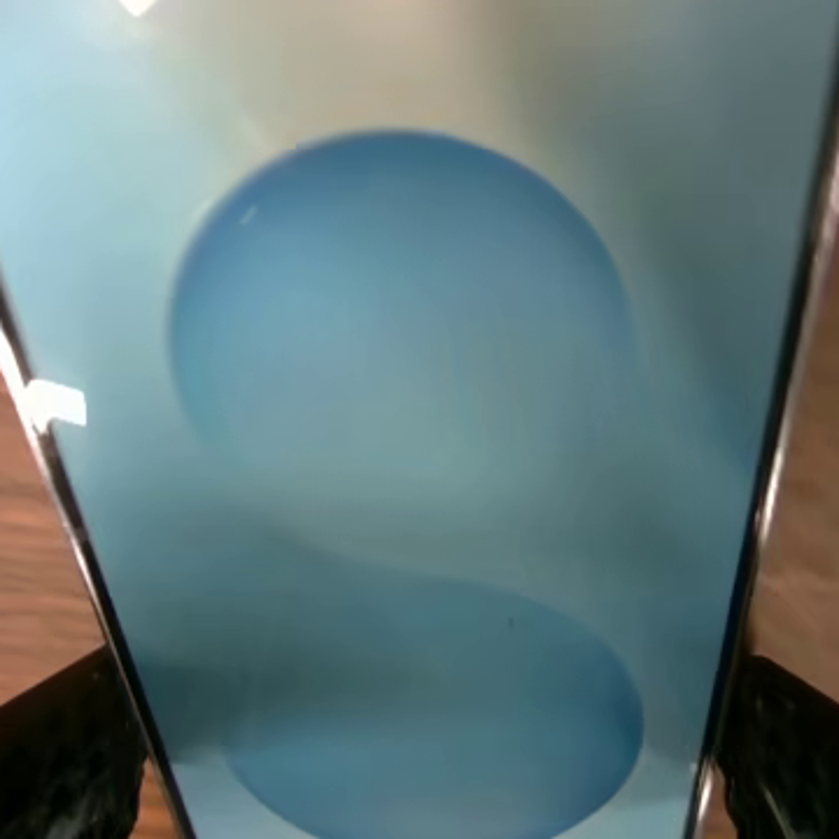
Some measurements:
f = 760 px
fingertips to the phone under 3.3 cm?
No

